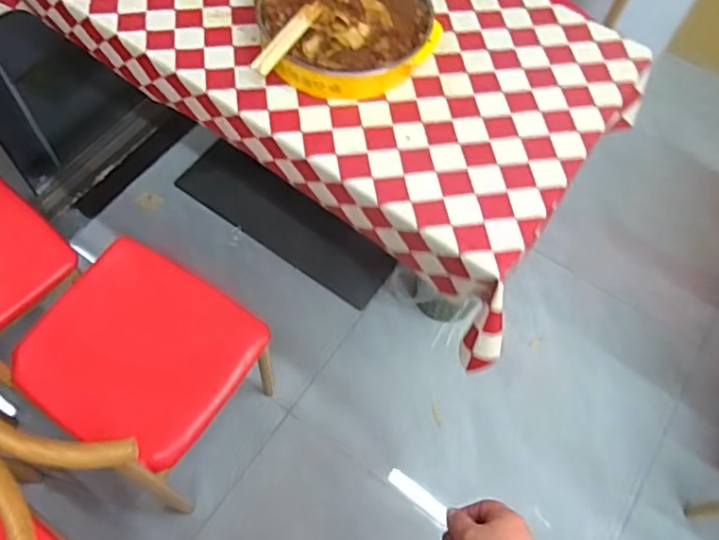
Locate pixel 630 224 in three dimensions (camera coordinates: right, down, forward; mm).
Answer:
(795, -135, 1823)

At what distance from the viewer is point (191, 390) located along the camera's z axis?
114.8 cm

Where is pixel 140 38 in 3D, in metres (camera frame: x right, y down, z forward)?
(-0.401, -0.422, 1.082)

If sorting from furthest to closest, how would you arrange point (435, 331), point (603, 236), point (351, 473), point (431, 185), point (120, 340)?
1. point (603, 236)
2. point (435, 331)
3. point (351, 473)
4. point (120, 340)
5. point (431, 185)

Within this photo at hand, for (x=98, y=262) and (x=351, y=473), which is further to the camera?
(x=351, y=473)

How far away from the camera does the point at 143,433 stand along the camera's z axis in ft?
3.590

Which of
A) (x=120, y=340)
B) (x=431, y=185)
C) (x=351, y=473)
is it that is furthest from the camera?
(x=351, y=473)

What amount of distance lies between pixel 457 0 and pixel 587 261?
0.962 meters

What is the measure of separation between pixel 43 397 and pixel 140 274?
0.288 m

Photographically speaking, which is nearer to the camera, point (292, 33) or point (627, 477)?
point (292, 33)

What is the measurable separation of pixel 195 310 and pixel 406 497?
2.098 feet

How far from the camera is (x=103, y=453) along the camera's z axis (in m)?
0.818

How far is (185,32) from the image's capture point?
1090 millimetres

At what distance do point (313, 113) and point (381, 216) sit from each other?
8.41 inches

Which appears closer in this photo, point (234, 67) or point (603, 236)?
point (234, 67)

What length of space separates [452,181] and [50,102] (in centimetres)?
147.2

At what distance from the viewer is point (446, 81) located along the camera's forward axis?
1.089 m

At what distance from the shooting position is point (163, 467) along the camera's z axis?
3.548ft

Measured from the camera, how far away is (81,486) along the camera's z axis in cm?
142.7

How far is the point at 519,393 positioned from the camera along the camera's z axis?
5.228 ft

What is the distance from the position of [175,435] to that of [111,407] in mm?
134

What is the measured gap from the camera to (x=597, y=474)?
5.078 feet

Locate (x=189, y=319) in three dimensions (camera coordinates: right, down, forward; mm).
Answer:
(-341, 97, 1211)
